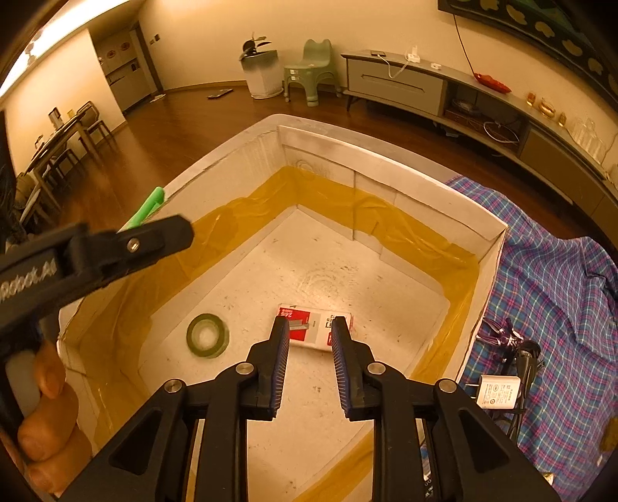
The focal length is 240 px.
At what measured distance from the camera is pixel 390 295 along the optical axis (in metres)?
0.23

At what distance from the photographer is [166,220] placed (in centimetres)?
10.1

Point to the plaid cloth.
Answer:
(556, 294)

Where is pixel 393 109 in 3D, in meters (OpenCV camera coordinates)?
(0.613, -1.109, 1.397)

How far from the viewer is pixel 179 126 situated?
177.7 cm

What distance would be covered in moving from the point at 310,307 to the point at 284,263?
0.201 ft

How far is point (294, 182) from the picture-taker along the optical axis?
26.0 cm

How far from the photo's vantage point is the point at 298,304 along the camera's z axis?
0.24m

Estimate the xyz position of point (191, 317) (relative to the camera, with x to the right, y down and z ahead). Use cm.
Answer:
(-13.4, 6.3, 24.2)

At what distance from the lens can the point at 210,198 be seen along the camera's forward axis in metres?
0.20

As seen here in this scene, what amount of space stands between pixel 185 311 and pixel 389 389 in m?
0.24

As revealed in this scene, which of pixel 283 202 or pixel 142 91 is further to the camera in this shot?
pixel 142 91

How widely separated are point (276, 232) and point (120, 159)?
2639 millimetres

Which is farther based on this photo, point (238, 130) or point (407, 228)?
point (238, 130)

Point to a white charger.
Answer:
(496,392)

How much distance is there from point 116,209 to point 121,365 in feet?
5.25

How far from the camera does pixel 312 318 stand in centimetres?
21.3

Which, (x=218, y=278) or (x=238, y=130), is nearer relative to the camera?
(x=218, y=278)

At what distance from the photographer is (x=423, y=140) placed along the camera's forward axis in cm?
116.8
